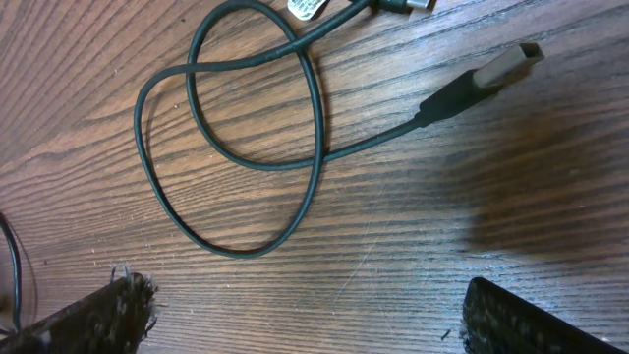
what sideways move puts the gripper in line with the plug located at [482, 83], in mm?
My estimate is 47mm to the right.

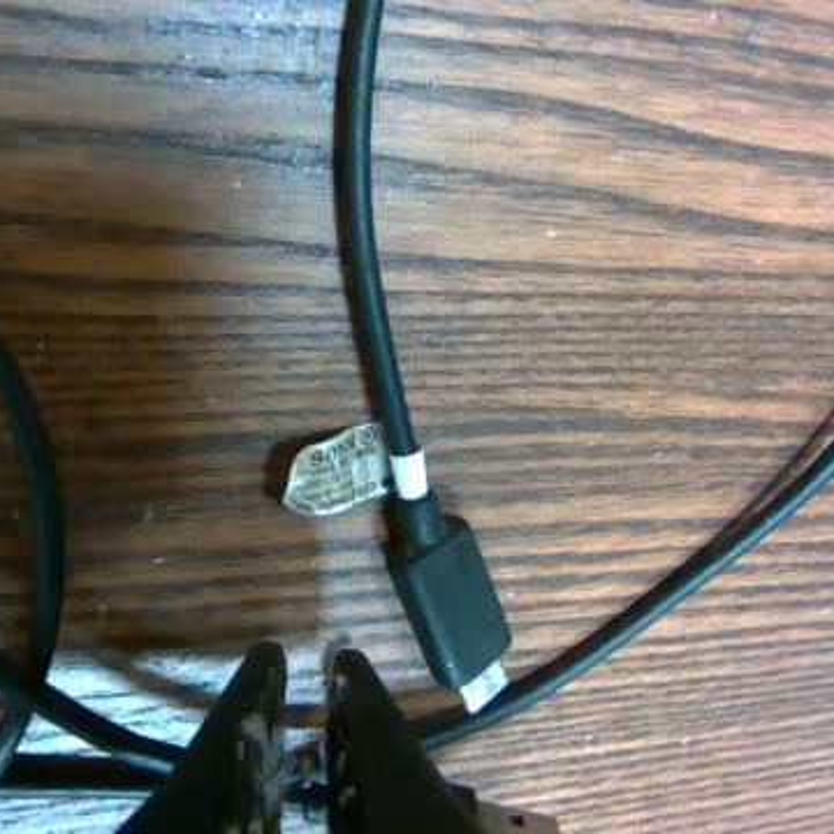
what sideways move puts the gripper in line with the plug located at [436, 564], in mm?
My estimate is 16mm to the right.

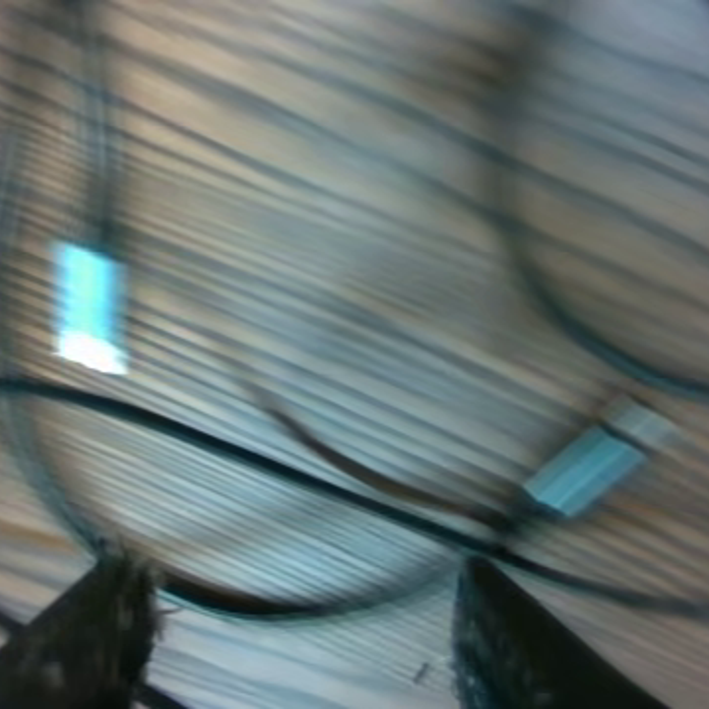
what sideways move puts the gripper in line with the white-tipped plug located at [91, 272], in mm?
My estimate is 49mm to the left.

